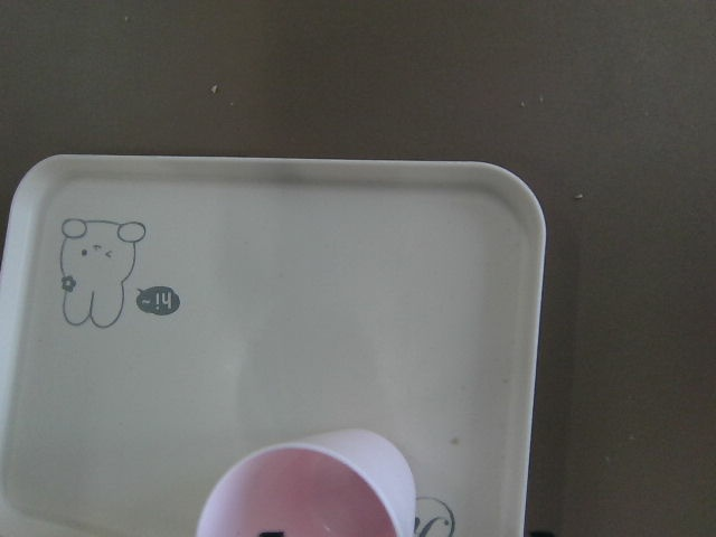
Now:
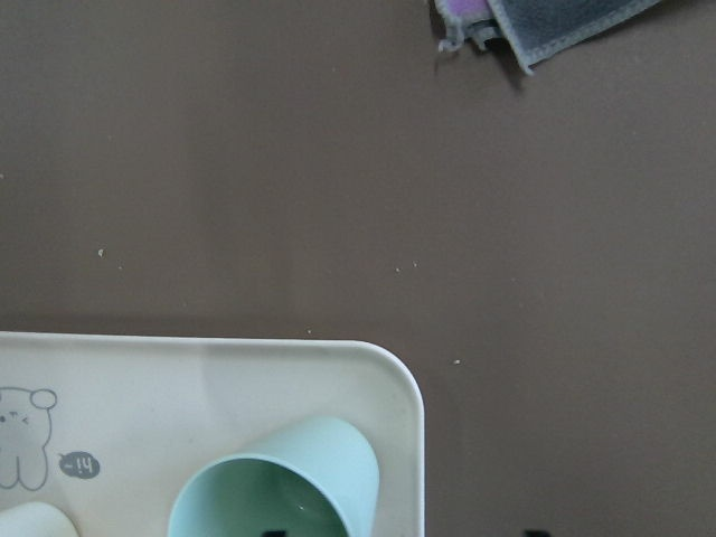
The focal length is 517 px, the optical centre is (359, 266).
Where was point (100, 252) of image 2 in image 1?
[213, 88]
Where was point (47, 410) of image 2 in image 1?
[133, 243]
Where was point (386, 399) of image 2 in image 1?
[499, 233]
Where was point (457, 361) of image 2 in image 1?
[579, 195]
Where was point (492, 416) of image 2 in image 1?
[615, 253]
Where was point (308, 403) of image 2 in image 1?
[412, 236]
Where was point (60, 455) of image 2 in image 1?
[139, 291]
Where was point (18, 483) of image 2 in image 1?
[88, 320]
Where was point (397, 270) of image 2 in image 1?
[521, 104]
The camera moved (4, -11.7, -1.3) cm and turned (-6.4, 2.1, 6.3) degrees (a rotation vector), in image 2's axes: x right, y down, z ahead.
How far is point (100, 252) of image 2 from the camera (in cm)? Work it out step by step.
In image 1: (213, 88)
Lens distortion: small
Without the rotation = (213, 88) rotated by (6.4, -2.1, -6.3) degrees = (162, 38)
Shift in y = 38 - 252 = -214 px
Pixels from centre = 38 - 266 = -228 px
Depth = (focal length * move down - pixels from centre * move ahead) / shift = (517 * (-11.7) - (-228) * (-1.3)) / (-214) = (-6048.9 - 296.4) / (-214) = -6345.3 / (-214) = 29.7 cm
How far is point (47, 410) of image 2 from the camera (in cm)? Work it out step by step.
In image 1: (133, 243)
Lens distortion: small
Without the rotation = (133, 243) rotated by (6.4, -2.1, -6.3) degrees = (104, 211)
Shift in y = 211 - 410 = -199 px
Pixels from centre = 211 - 266 = -55 px
Depth = (focal length * move down - pixels from centre * move ahead) / shift = (517 * (-11.7) - (-55) * (-1.3)) / (-199) = (-6048.9 - 71.5) / (-199) = -6120.4 / (-199) = 30.8 cm
